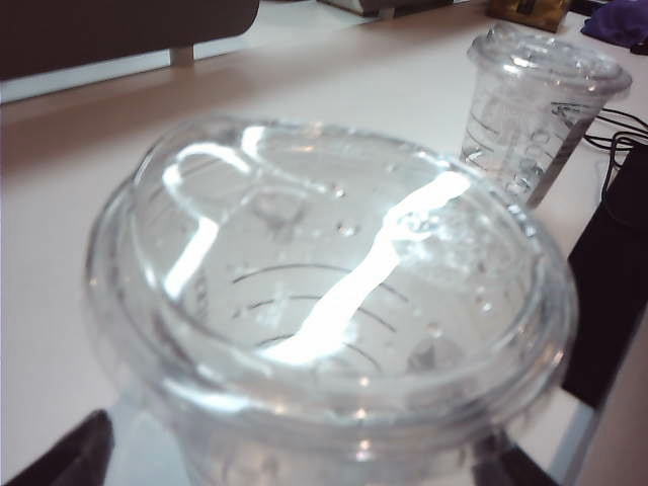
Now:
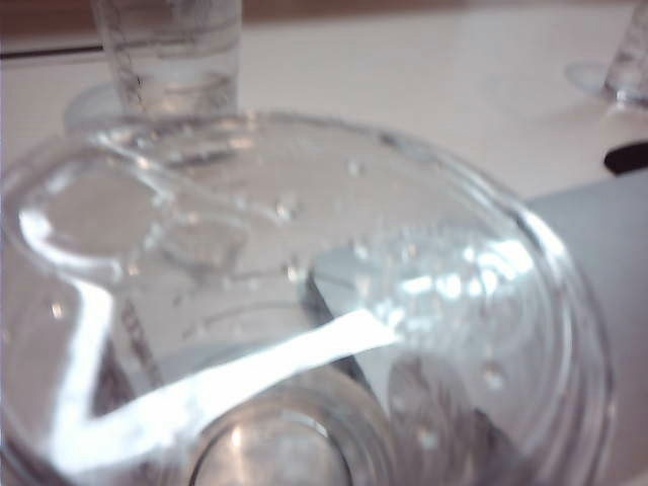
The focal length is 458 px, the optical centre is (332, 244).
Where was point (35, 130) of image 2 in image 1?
out of view
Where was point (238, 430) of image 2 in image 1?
out of view
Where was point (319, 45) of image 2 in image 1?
[51, 225]
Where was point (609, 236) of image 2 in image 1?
out of view
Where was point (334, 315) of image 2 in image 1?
out of view
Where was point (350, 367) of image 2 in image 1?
out of view
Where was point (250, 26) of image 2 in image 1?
out of view
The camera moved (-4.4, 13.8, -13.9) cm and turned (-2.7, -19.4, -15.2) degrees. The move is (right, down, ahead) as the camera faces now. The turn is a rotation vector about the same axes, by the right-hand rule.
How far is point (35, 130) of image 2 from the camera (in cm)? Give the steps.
Same point in image 1: out of view, so can't triangulate
Estimated depth ≈ 29.5 cm
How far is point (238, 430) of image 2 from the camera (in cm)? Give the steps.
Same point in image 1: out of view, so can't triangulate
Estimated depth ≈ 17.6 cm
